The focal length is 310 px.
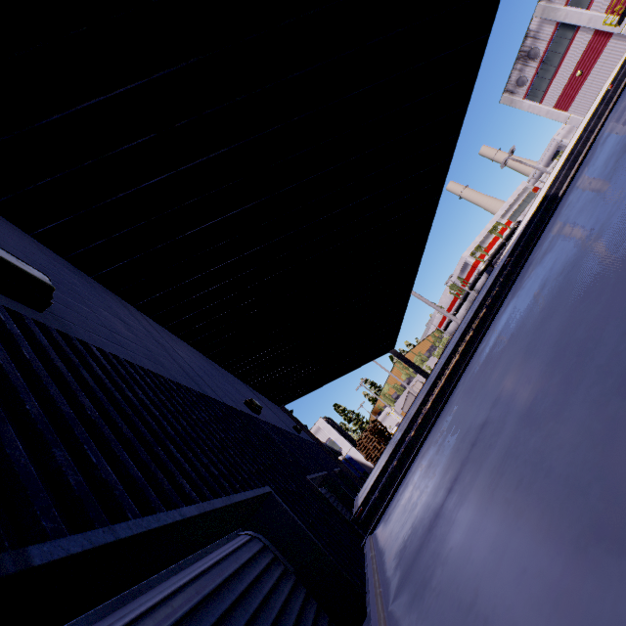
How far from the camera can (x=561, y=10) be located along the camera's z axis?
28156mm

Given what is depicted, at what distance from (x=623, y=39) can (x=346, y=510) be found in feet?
142

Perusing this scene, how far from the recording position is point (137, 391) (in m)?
2.24

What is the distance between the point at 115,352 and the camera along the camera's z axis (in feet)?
8.55

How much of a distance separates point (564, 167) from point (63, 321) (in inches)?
337

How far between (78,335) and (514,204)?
249 ft

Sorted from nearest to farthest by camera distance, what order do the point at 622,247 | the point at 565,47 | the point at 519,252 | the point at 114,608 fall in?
the point at 622,247 < the point at 114,608 < the point at 519,252 < the point at 565,47

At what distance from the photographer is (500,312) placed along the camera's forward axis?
104 inches

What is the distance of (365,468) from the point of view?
35562 millimetres

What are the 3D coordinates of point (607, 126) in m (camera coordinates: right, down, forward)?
(2.93, -1.85, 3.11)

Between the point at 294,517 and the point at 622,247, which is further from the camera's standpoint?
the point at 294,517

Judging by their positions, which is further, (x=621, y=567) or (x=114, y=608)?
(x=114, y=608)

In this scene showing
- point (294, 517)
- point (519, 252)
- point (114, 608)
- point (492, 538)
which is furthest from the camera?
point (519, 252)

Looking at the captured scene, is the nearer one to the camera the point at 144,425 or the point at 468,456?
the point at 468,456

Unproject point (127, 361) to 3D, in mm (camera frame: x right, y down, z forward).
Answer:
(-1573, 411, 2656)

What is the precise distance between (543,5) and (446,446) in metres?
44.6

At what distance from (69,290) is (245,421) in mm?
2791

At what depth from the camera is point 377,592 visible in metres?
1.24

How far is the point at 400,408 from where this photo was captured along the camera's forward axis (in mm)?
64750

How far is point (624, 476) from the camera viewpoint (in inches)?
18.1

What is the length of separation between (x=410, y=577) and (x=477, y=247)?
66.7m

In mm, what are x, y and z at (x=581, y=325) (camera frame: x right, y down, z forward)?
(789, 36, 919)

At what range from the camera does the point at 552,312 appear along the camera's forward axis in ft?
4.14
